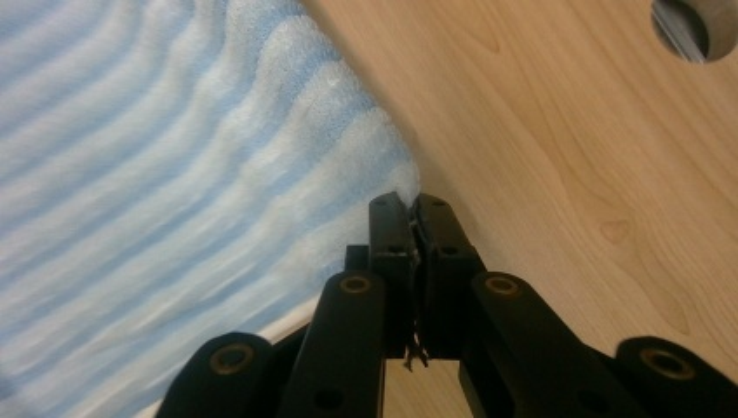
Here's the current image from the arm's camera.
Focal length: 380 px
Where in the image can you see the towel? Answer 'absent' if you can't see it. (x=159, y=131)
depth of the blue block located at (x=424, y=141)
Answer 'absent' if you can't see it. absent
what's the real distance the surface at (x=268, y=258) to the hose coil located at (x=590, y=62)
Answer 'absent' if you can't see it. absent
depth of the surface at (x=613, y=276) 18.0 cm
How far off is the surface at (x=695, y=114) from whoever took this picture? 19.2 cm
